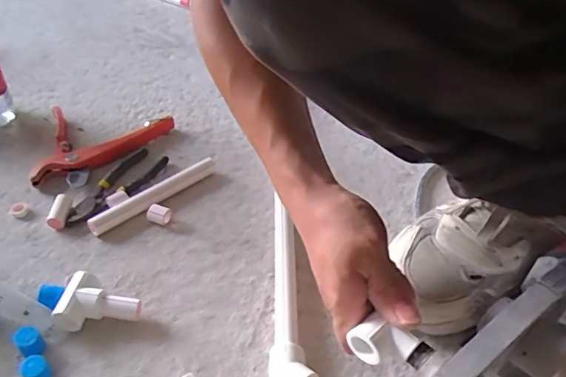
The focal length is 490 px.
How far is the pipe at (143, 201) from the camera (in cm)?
60.0
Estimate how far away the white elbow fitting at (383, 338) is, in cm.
35.7
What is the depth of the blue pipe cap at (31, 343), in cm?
45.1
